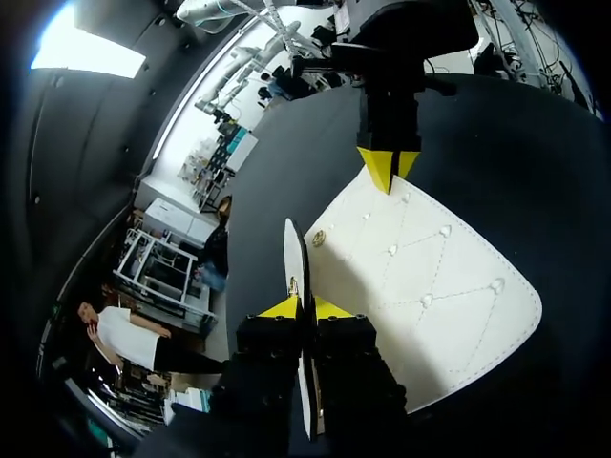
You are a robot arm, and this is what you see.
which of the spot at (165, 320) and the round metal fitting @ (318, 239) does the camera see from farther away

The spot at (165, 320)

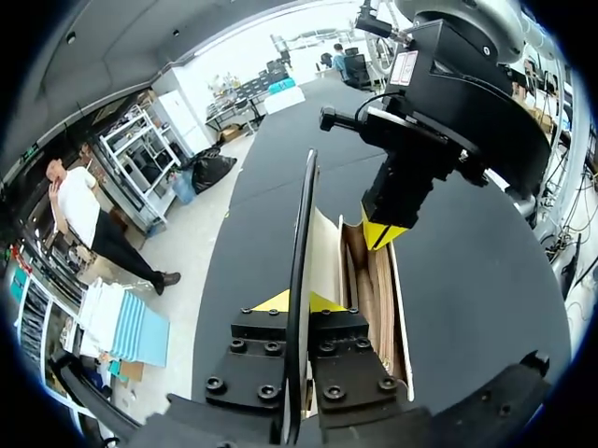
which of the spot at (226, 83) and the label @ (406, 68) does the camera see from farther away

The spot at (226, 83)

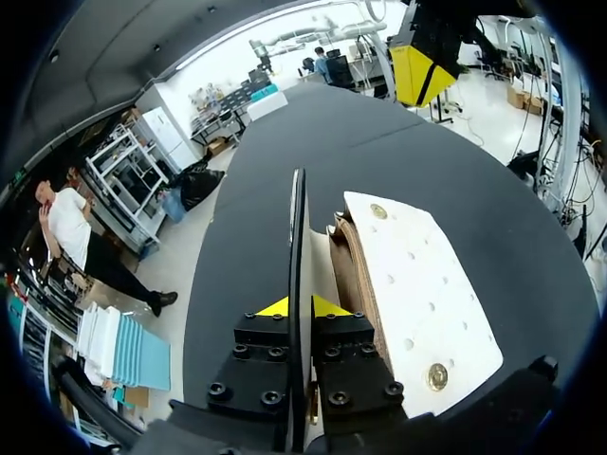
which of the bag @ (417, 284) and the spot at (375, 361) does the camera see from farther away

The bag @ (417, 284)

